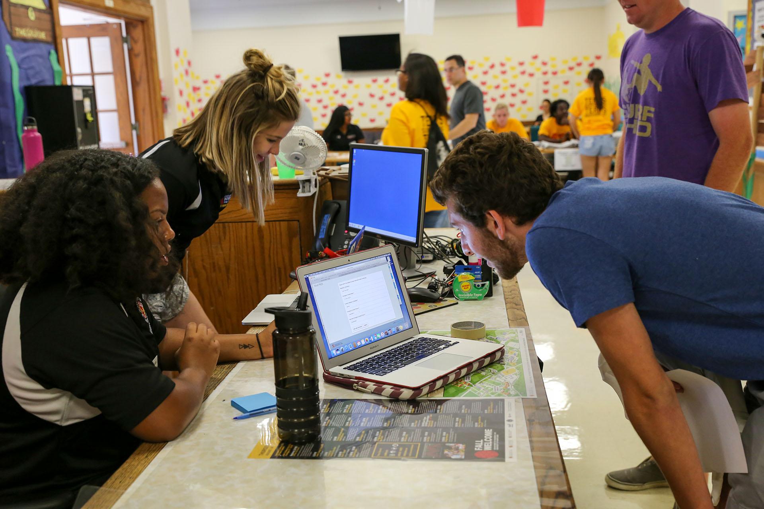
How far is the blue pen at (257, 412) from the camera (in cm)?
130.1
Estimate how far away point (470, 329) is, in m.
1.655
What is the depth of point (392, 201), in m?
2.363
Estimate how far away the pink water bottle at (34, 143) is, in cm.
385.5
